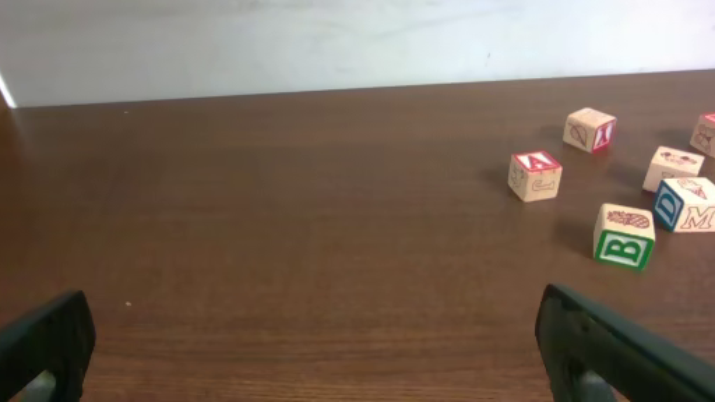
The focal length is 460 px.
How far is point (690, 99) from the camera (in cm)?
51.1
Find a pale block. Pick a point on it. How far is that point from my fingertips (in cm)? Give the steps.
Where the fingertips would meet: pixel (313, 312), depth ≈ 9.5 cm
Pale block: pixel (690, 208), depth ≈ 32.1 cm
Forward = object depth - fingertip depth = 32.1 - 9.5 = 22.6 cm
Right of the fingertips ≈ 26.8 cm
Down from the fingertips ≈ 0.7 cm
Distance = sqrt(forward^2 + right^2 + down^2) = sqrt(22.6^2 + 26.8^2 + 0.7^2) = 35.1 cm
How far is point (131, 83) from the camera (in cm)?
65.8
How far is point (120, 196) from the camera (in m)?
0.452
